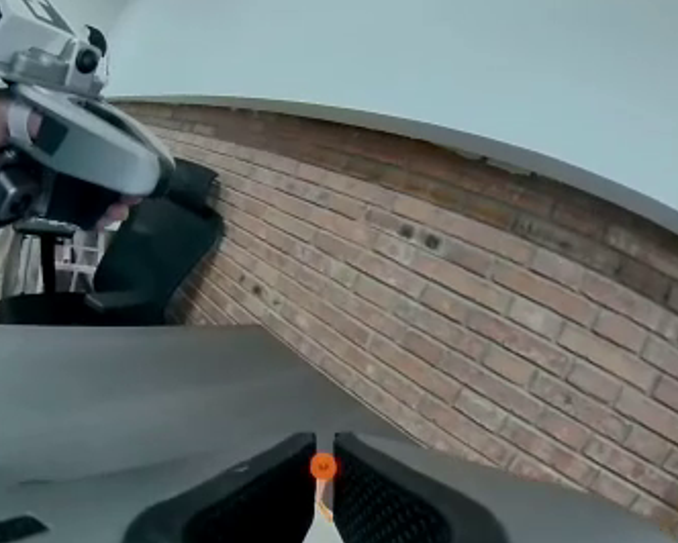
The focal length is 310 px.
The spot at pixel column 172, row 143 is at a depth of 56 inches.
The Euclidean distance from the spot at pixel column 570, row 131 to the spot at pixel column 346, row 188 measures 22 inches.
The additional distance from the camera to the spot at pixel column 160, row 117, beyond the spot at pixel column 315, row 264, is 27 inches.
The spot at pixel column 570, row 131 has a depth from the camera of 19 inches.
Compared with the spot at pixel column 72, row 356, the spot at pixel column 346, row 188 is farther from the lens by 17 inches.
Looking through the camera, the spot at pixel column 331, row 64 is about 30 inches away.
